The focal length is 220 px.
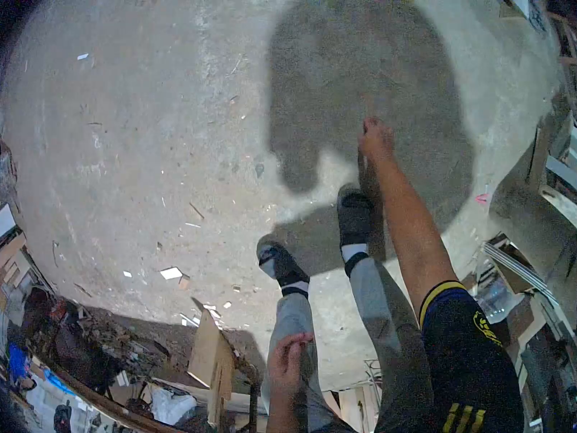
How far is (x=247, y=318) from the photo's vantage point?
41.07 inches

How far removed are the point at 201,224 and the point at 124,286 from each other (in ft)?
2.399

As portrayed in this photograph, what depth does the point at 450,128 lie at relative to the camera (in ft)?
1.822

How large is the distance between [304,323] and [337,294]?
0.329 m

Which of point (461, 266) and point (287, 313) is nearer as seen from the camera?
point (287, 313)

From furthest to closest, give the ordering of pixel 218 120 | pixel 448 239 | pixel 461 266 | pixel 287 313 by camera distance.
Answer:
1. pixel 461 266
2. pixel 448 239
3. pixel 287 313
4. pixel 218 120

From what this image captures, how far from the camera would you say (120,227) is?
29.31 inches

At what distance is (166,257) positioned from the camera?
828mm

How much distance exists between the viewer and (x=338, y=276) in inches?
34.25

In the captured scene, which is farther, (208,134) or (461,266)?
(461,266)

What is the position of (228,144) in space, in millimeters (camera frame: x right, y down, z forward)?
(-175, -208, 603)

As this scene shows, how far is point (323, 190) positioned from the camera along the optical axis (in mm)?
671

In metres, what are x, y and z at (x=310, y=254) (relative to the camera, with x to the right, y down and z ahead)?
(0.080, 0.136, 0.789)

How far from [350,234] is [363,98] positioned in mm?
432

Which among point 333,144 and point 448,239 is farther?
point 448,239

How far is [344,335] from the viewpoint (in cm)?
119.0

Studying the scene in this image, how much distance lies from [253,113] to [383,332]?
649 mm

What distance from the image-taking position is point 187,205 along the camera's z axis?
69.9 cm

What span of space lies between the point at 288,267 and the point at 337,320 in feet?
1.765

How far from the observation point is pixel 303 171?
2.107 feet

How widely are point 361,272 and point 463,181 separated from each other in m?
0.540

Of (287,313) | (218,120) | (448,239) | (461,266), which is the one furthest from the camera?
(461,266)

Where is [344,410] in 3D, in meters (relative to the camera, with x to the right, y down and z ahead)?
(0.580, 2.135, 1.681)
